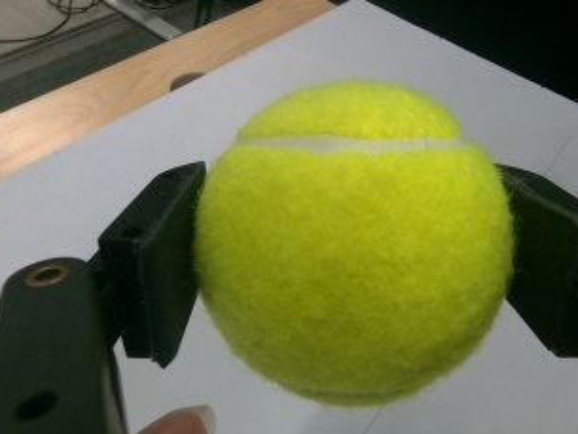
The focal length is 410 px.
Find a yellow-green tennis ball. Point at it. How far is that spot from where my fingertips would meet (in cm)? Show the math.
Where the fingertips would meet: at (336, 209), depth ≈ 10.8 cm
Yellow-green tennis ball: at (355, 232), depth ≈ 7.3 cm
Ahead = object depth - fingertip depth = 7.3 - 10.8 = -3.5 cm
Right of the fingertips ≈ 0.2 cm
Down from the fingertips ≈ 0.5 cm
Total distance = sqrt(ahead^2 + right^2 + down^2) = sqrt((-3.5)^2 + 0.2^2 + 0.5^2) = 3.5 cm
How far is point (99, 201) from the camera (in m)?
0.292
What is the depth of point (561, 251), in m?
0.082
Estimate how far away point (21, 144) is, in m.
0.348
